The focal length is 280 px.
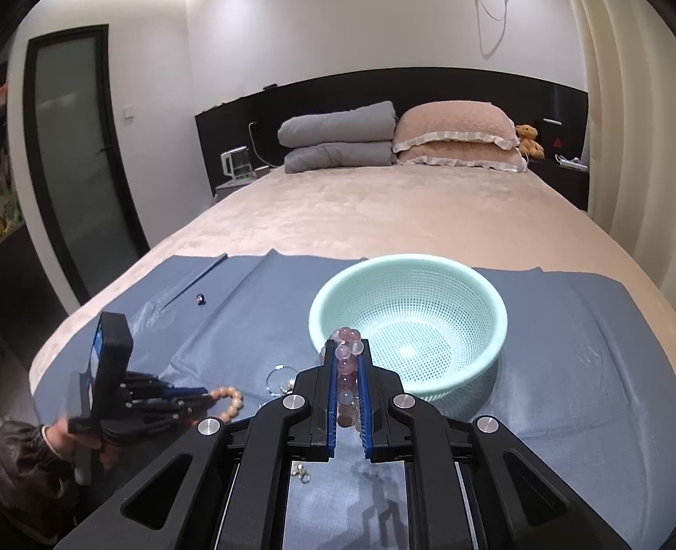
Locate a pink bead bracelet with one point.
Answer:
[345,354]

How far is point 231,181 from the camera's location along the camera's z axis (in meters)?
1.783

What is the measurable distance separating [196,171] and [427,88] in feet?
6.177

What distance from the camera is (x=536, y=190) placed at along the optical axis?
81.4 cm

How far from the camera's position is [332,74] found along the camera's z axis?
1465 mm

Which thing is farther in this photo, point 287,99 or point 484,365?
point 287,99

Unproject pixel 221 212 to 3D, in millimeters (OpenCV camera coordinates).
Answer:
(-447, -242, 970)

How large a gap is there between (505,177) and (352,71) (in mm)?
1195

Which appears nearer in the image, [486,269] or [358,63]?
[486,269]

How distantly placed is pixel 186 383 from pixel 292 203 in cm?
70.4

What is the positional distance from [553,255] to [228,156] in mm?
1854

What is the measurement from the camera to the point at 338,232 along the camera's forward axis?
24.86 inches

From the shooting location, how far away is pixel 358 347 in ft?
0.362

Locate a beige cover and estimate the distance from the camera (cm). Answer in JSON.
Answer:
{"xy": [387, 215], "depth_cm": 68.5}

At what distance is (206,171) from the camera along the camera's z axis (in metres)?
2.088

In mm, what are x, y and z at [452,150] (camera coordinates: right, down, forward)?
(568, -622, 1188)

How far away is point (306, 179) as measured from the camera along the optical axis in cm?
118.5

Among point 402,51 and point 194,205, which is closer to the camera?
point 402,51

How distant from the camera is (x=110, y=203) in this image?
1.287 metres
